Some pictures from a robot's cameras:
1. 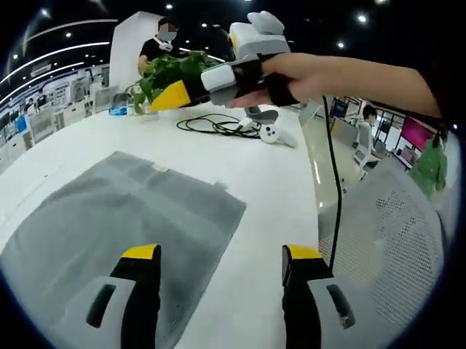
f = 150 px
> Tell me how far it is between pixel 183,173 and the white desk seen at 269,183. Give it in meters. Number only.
0.170
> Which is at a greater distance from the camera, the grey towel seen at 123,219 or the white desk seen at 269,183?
white desk
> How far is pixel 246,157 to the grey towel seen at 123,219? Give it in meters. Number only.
0.301
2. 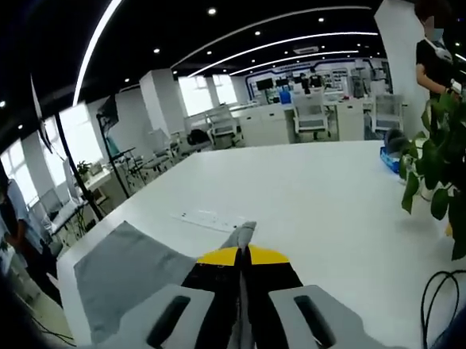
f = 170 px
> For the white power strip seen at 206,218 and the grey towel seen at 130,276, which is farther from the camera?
white power strip
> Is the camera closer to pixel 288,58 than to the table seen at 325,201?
Nope.
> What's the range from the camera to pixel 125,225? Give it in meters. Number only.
0.543
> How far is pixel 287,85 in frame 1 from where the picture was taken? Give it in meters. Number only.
0.154
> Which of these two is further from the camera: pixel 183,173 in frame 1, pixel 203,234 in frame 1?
pixel 183,173 in frame 1
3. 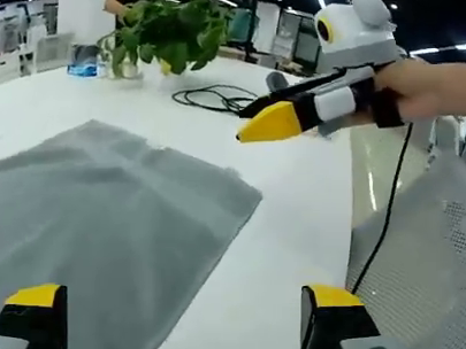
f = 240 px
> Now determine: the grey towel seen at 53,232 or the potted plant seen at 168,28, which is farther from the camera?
potted plant
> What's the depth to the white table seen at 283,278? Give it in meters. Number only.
0.214
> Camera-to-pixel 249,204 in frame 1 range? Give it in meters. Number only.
0.249
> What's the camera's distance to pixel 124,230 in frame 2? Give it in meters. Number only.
0.515
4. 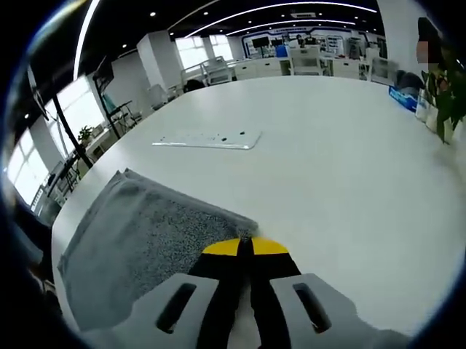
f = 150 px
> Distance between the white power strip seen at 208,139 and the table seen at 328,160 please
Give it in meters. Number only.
0.211
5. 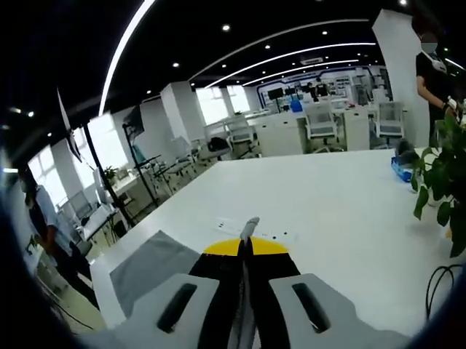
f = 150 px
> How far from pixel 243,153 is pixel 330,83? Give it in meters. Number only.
5.036
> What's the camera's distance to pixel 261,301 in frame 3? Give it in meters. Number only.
0.189
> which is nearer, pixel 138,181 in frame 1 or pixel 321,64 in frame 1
pixel 321,64 in frame 1
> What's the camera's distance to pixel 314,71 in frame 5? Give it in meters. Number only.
4.979
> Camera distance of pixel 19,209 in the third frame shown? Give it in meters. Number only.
0.189
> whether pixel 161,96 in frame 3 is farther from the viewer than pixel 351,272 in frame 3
Yep.
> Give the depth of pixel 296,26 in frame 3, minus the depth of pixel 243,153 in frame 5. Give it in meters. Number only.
1.718
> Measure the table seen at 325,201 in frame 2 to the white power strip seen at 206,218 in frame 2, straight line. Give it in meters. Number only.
0.343
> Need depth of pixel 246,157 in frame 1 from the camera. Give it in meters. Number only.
0.380
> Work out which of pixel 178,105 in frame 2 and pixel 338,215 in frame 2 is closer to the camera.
pixel 338,215 in frame 2
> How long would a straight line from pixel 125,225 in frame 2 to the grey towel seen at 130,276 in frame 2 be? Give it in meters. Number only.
0.283
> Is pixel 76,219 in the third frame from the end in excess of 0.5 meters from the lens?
Nope.
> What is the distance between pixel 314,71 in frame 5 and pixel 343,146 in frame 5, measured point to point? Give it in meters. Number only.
4.877
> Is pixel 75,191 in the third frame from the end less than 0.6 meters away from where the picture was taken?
Yep.
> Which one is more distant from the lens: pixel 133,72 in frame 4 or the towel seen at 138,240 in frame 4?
pixel 133,72 in frame 4
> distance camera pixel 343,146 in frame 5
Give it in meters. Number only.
2.197
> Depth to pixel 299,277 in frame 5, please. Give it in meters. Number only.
0.056
